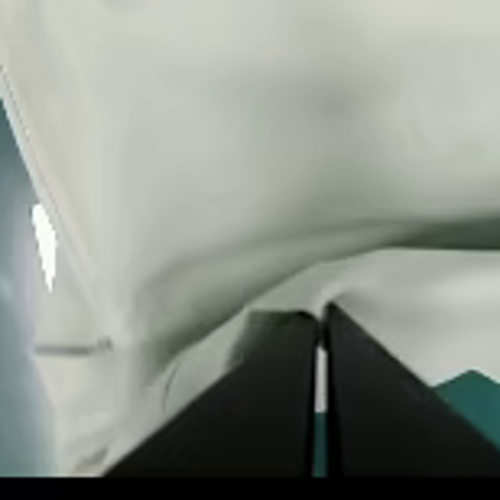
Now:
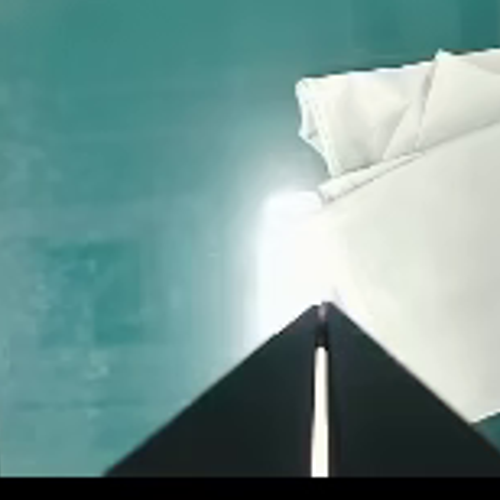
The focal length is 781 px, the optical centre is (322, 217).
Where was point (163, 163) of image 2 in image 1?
out of view
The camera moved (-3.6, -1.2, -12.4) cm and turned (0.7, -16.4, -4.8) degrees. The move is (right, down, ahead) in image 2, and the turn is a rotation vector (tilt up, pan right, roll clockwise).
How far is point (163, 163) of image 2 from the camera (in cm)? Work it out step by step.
Match in image 1: out of view, so can't triangulate
Estimated depth ≈ 47.6 cm
